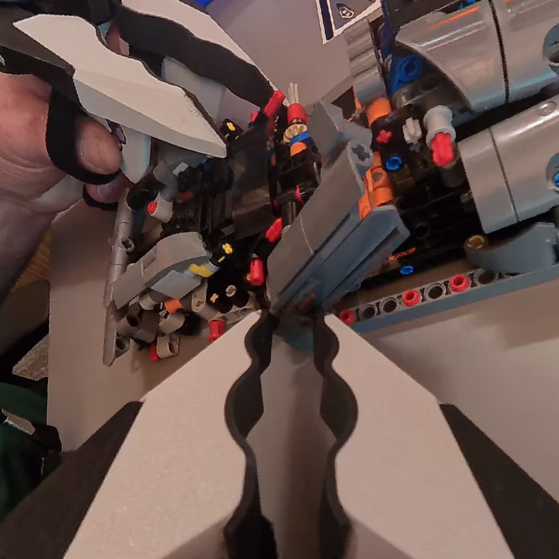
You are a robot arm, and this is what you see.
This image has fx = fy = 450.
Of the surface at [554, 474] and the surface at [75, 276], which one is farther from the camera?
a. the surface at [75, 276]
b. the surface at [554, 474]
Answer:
a
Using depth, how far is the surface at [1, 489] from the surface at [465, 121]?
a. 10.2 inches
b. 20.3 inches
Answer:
a
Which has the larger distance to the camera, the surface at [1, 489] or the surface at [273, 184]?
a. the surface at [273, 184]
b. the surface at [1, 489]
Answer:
b
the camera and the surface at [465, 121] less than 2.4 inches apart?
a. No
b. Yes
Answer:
a
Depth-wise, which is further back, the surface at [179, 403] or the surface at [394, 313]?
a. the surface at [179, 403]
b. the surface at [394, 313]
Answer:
b
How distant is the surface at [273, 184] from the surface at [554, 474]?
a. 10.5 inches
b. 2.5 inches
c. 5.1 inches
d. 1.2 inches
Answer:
c
